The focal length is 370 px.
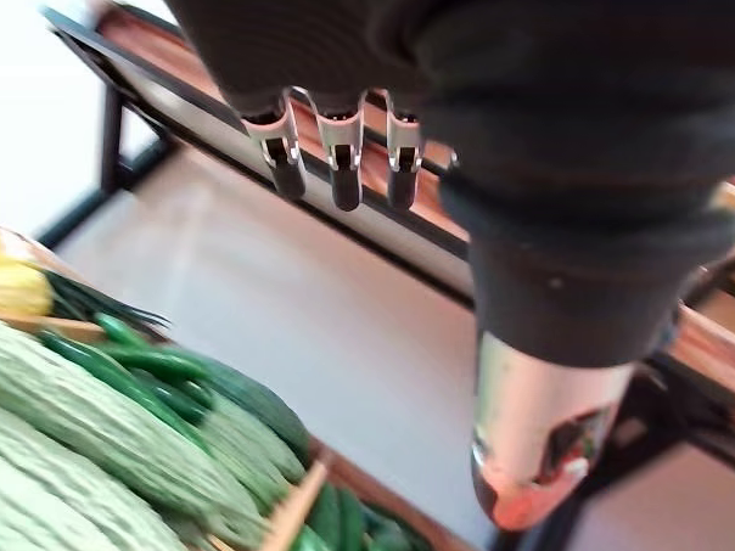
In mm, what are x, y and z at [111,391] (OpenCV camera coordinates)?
(-191, 87, 280)

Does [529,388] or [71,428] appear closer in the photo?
[529,388]

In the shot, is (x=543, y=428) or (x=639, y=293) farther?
(x=543, y=428)

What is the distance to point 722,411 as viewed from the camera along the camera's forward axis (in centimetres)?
36.8

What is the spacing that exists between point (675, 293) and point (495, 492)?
0.308ft

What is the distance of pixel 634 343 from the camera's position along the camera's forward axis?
0.240ft

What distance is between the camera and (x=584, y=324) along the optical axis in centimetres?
7.2

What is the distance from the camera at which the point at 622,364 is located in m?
0.08

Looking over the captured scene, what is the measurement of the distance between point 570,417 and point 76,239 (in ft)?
3.65

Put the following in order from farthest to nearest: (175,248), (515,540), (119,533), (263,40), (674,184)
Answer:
(175,248) → (515,540) → (119,533) → (263,40) → (674,184)

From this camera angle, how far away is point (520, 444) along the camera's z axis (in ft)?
0.34

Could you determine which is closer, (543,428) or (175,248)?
(543,428)

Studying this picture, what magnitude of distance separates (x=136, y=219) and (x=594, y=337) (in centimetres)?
104.9

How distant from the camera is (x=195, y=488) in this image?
26.1 cm

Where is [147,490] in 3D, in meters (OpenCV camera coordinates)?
(-0.143, 0.141, 0.241)

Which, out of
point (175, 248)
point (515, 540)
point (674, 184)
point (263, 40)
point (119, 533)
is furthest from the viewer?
point (175, 248)

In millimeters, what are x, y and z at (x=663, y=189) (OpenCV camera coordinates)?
(45, -13, 54)

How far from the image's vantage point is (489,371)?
0.313 feet

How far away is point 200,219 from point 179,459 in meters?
0.73

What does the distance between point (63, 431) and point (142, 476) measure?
5.8 cm

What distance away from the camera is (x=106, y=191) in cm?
96.6

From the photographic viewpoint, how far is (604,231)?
5.9 cm

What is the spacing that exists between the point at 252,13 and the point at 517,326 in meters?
0.08
